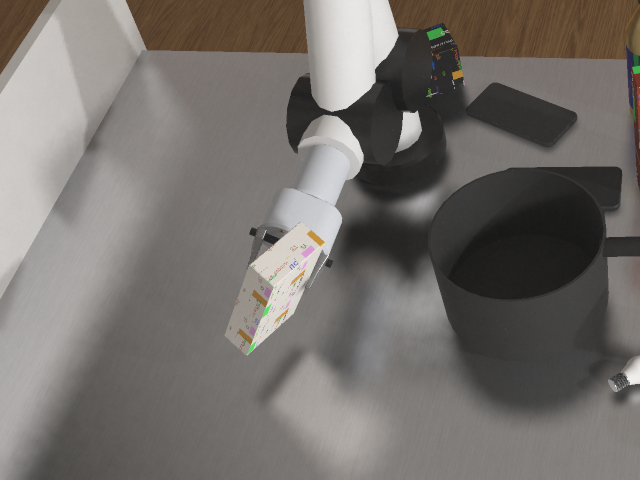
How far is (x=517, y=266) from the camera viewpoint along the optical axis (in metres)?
1.461

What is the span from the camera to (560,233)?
1467 mm

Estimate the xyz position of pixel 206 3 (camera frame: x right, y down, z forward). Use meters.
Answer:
(-0.344, -0.716, 3.624)

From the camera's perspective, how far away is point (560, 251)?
1.461 m

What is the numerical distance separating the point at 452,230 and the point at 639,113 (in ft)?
0.838

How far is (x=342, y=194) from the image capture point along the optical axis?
5.306ft

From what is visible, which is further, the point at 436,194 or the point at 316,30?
the point at 436,194

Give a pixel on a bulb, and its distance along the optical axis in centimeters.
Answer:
(626, 375), 130.1 centimeters

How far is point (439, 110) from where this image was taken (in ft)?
5.524

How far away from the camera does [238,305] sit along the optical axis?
1342 mm

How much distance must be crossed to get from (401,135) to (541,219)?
22.9 cm

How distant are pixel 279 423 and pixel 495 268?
0.326m

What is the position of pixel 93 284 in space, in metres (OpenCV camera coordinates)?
(-0.305, 0.060, 1.612)

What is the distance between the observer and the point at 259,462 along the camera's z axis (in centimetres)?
136.3

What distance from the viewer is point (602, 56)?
10.067 ft

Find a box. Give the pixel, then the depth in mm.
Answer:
[273, 287], 1266 mm

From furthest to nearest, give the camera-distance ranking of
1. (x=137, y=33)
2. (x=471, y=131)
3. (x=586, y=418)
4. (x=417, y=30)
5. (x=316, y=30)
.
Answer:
(x=137, y=33) → (x=471, y=131) → (x=417, y=30) → (x=316, y=30) → (x=586, y=418)

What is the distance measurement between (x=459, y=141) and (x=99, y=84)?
57.1 cm

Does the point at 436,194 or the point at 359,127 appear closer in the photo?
the point at 359,127
